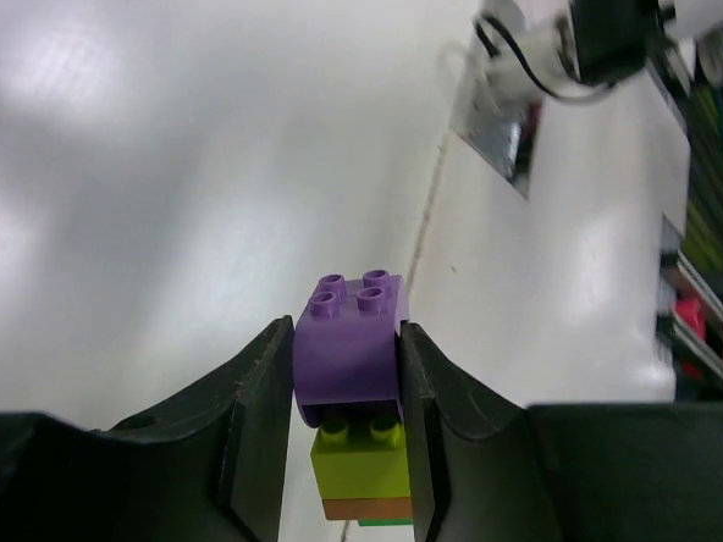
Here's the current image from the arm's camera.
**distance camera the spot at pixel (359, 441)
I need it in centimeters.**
Somewhere near 14.3 cm.

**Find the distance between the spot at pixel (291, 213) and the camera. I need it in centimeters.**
The spot at pixel (291, 213) sits about 32.5 cm away.

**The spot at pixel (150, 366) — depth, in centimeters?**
About 26.0 cm from the camera.

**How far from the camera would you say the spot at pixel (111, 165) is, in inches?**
Roughly 10.1 in.

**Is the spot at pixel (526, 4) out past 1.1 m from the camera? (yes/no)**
No

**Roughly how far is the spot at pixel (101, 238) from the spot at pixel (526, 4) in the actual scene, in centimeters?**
Around 52.9 cm, point to point.

